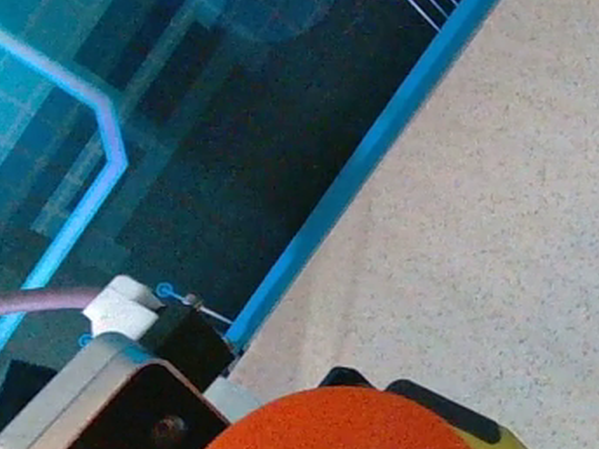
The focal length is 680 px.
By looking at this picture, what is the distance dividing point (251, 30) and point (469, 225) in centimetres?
31.8

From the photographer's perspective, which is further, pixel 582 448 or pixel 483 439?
pixel 582 448

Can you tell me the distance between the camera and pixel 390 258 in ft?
2.128

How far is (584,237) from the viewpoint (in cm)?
48.4

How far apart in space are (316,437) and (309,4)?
2.311 feet

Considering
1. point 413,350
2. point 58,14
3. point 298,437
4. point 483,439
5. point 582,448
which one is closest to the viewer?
point 298,437

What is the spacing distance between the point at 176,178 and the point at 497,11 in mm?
387

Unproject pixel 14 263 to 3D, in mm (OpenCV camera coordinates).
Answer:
(-283, 41, 725)

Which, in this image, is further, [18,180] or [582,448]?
[18,180]

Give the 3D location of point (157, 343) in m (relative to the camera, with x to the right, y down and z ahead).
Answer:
(-0.035, 0.030, 0.177)

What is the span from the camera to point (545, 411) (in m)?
0.434

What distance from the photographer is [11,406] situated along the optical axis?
236 mm

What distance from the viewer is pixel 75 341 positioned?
77.4cm

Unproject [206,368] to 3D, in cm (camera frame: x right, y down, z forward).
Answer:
(-2.5, 3.9, 18.5)

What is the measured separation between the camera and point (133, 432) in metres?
0.161

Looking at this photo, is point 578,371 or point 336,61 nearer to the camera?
point 578,371

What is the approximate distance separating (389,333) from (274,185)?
272 mm

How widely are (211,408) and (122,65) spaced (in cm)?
58.4

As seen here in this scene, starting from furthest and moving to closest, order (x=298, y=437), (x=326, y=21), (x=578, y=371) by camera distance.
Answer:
(x=326, y=21) → (x=578, y=371) → (x=298, y=437)

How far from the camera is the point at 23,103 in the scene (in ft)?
2.241

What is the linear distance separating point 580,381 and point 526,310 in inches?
3.09

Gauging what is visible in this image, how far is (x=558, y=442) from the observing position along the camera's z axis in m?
0.414

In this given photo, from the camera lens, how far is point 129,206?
2.458 feet
